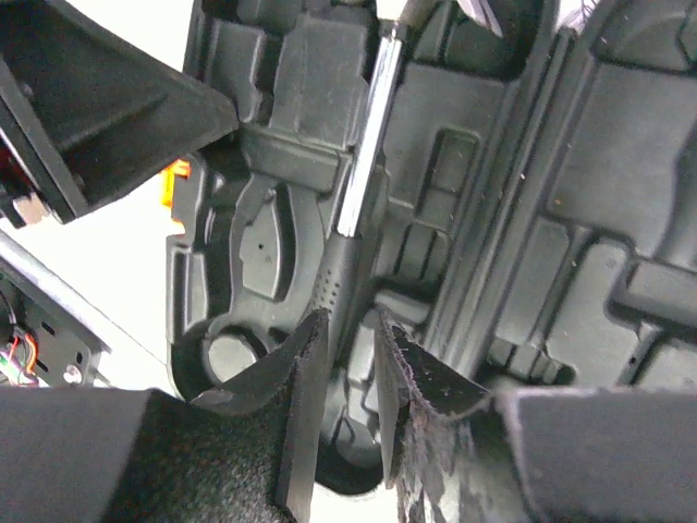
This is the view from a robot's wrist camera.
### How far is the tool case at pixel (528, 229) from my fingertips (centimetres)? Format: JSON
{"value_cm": 7.6}

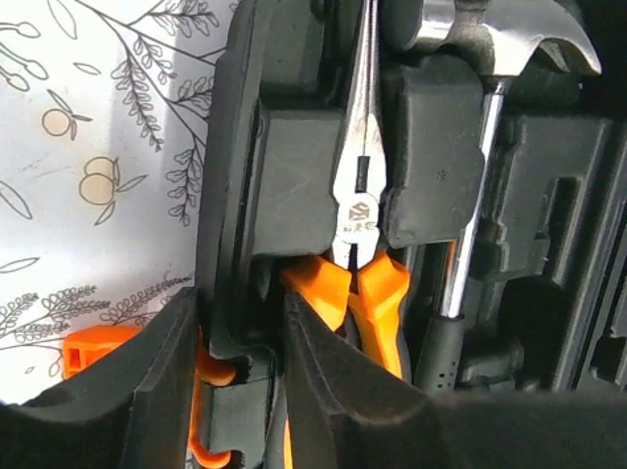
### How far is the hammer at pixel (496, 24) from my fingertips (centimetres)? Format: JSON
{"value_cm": 10.6}

